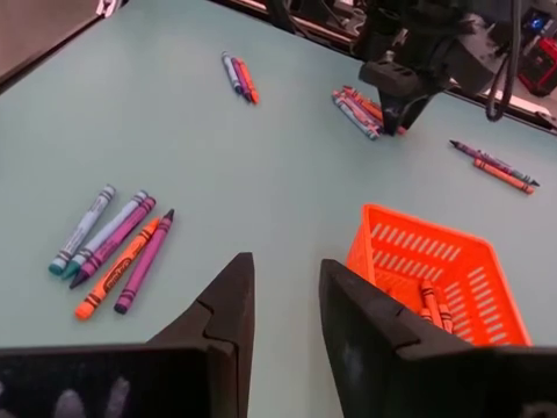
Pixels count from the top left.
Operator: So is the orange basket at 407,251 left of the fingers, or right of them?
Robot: Right!
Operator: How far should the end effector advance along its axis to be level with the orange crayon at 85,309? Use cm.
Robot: About 9.6 centimeters along the axis.
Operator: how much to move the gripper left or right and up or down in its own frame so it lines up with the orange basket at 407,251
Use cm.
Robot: It's 11.1 centimeters to the right and 8.3 centimeters down.
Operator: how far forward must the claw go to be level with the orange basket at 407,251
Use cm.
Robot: About 18.0 centimeters.
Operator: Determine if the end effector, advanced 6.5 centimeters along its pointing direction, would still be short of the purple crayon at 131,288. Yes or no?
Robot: Yes
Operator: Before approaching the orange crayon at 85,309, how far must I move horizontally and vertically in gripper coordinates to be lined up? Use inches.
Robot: Aligning the claw with the orange crayon at 85,309 in the gripper's own frame takes 4.6 inches to the left and 3.2 inches down.
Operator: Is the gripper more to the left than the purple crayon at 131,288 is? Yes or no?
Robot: No
